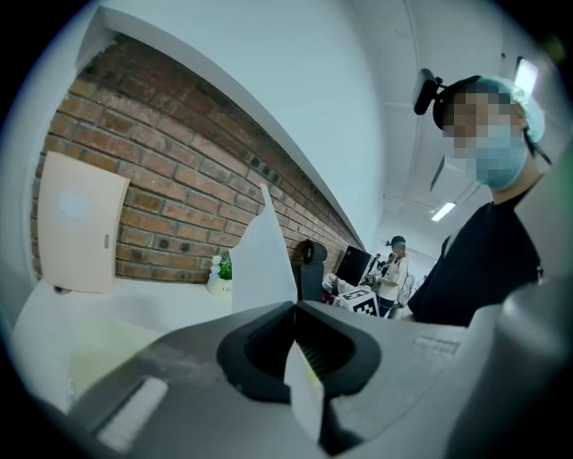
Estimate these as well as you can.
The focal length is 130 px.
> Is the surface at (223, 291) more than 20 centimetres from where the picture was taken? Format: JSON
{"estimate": true}
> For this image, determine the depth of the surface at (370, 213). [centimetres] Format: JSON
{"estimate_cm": 202.3}
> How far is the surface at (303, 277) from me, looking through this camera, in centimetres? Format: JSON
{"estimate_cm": 79.5}
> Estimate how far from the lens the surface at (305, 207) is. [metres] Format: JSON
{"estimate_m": 0.886}
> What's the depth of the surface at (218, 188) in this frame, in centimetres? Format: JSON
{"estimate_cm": 44.8}
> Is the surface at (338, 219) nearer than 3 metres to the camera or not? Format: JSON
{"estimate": true}
